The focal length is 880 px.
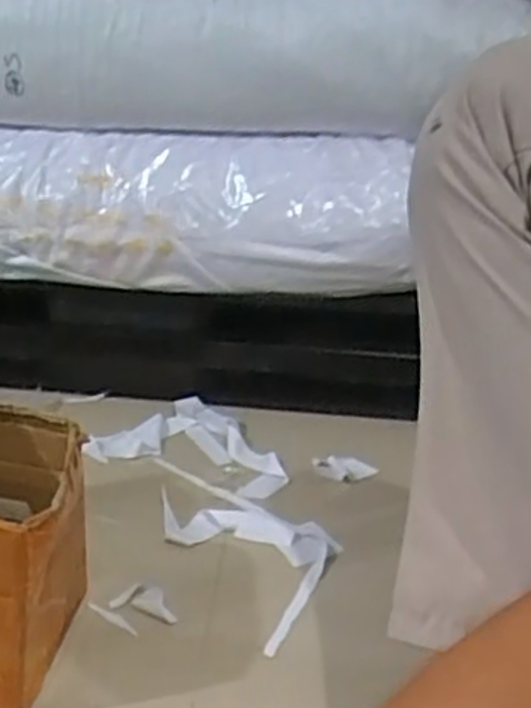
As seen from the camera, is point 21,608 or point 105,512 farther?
point 105,512

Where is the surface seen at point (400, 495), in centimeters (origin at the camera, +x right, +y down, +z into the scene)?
(13.4, 14.6, 91.3)

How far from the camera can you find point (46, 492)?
2.354 ft

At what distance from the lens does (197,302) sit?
1.017m

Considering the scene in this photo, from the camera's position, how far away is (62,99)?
3.345 feet

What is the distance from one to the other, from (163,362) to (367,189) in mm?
300

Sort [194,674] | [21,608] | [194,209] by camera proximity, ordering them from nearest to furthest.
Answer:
[21,608]
[194,674]
[194,209]

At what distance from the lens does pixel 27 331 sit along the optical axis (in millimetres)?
1041

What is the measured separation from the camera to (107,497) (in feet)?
2.879

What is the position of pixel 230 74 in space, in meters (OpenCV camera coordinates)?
(-0.044, -0.312, 1.017)

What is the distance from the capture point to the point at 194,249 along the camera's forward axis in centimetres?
99.5

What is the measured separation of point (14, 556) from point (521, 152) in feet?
1.272

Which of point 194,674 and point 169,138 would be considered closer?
point 194,674

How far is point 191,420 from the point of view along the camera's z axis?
1033 millimetres

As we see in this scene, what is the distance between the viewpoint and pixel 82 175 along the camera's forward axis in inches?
39.93

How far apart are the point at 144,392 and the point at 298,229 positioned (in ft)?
0.896

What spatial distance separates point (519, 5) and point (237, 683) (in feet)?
2.588

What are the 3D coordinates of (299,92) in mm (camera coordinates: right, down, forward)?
(33, -287, 1009)

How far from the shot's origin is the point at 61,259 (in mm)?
1006

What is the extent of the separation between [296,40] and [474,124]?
1.776 ft

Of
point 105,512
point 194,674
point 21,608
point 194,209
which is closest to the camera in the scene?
point 21,608

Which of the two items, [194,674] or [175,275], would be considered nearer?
[194,674]

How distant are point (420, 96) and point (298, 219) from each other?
18.9 centimetres
